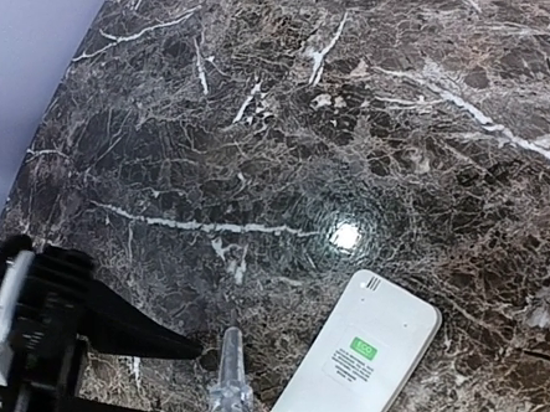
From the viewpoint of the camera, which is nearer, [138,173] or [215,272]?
[215,272]

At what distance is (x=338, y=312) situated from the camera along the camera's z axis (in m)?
0.23

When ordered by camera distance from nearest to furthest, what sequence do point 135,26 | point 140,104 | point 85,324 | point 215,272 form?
point 85,324, point 215,272, point 140,104, point 135,26

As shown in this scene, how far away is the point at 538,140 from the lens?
0.688 ft

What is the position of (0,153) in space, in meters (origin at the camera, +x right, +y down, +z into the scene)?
(-0.436, -0.088, 0.579)

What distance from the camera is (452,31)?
0.26m

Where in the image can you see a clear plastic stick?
(230, 384)

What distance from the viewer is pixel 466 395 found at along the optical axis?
191 mm

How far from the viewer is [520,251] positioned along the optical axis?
7.84 inches

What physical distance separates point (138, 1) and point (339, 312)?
20.11 inches

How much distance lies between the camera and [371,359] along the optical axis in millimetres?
208

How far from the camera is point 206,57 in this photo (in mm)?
392

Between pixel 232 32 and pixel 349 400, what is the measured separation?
329 millimetres

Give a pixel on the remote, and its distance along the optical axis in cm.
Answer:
[359,371], 20.9 cm

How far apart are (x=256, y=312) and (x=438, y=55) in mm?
210

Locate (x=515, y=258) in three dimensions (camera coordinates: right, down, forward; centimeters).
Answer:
(12.8, 2.7, 20.0)

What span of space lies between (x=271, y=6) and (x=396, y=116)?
0.18 meters

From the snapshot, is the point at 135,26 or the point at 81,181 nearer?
the point at 81,181

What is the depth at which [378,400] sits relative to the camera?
0.20 m
